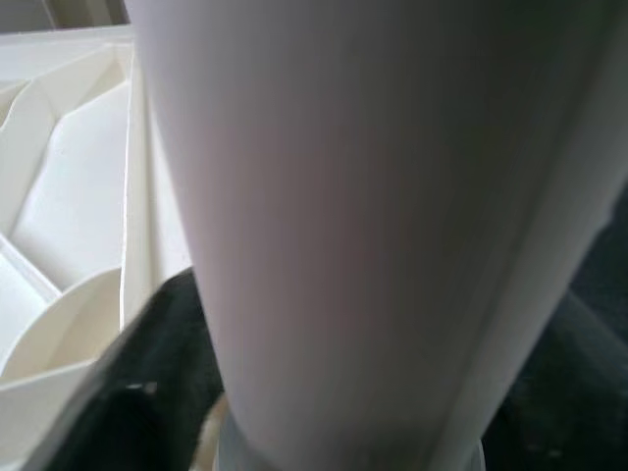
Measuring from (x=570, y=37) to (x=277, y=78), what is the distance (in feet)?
0.092

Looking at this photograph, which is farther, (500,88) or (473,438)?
(473,438)

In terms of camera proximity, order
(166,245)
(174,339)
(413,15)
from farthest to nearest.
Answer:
(166,245), (174,339), (413,15)

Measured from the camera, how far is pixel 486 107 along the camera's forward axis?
39mm

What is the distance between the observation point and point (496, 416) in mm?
60

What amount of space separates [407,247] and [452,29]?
23mm

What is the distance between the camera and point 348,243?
0.154 ft

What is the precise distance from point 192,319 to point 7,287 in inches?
5.26

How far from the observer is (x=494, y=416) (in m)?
0.061

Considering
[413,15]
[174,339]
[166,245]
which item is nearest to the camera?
[413,15]

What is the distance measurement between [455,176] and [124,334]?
0.054 m

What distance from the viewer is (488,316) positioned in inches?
2.11

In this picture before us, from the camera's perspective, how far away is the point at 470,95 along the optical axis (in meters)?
0.039

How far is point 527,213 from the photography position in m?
0.047

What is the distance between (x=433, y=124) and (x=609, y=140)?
0.022 m

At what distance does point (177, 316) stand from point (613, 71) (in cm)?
6.4

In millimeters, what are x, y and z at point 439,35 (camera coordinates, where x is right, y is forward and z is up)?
(12, 37, 18)

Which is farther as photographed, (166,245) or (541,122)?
(166,245)

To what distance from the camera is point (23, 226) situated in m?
0.181

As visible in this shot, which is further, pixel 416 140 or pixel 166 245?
pixel 166 245

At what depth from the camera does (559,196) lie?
47 mm

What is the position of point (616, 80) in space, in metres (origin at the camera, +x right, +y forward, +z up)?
(0.031, 0.040, 0.015)

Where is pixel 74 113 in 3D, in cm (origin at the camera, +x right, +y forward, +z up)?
(-18.1, 29.8, 8.9)
